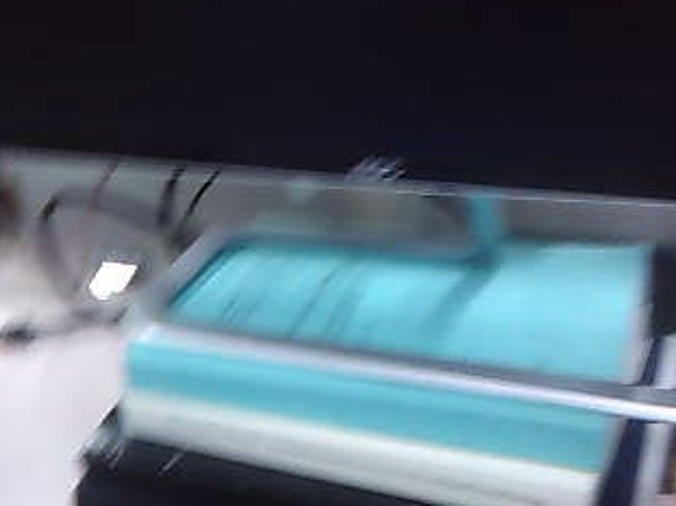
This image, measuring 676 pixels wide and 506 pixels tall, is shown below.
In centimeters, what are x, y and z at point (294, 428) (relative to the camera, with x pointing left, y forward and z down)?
(2.2, 49.3, 8.9)

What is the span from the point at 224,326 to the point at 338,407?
0.074 m

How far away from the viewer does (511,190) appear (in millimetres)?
471

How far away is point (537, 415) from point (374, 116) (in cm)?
15.9

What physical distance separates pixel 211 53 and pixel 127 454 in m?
0.213

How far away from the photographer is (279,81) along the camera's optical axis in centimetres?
48.6

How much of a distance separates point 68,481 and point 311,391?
17.8 cm

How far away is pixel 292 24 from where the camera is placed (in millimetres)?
470

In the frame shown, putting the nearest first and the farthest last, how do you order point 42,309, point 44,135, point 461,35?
1. point 461,35
2. point 44,135
3. point 42,309

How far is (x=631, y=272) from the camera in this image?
52.9 centimetres

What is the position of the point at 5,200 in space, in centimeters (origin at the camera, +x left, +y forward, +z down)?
(29.7, 87.2, -4.7)

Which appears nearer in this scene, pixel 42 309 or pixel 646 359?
pixel 646 359

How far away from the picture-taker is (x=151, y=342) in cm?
51.1

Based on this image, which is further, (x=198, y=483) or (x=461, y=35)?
(x=198, y=483)

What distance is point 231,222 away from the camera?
24.43 inches

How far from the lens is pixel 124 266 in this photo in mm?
791

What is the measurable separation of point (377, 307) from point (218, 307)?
0.086 metres

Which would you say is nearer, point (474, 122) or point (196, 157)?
point (474, 122)

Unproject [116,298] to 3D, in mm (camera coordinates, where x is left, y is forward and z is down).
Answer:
(170, 747, 35)

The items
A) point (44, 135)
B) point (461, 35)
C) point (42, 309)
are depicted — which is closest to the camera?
point (461, 35)

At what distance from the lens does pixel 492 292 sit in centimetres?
52.1

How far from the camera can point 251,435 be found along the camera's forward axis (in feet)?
1.653

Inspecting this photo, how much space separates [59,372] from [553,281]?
0.343 m
